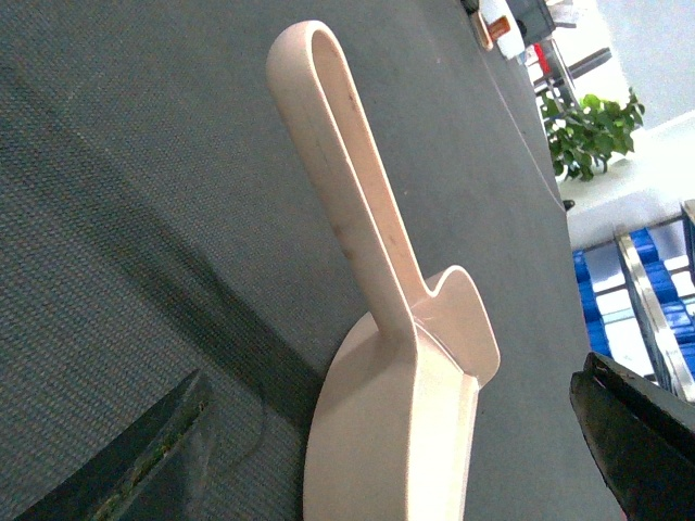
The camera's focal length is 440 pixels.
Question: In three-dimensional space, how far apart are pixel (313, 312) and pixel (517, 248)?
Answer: 53.6 cm

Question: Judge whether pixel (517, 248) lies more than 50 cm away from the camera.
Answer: yes

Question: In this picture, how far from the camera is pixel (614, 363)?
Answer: 9.5 cm

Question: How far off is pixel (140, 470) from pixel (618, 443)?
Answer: 9.0 cm

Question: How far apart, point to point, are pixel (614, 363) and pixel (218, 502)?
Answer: 14.5 cm

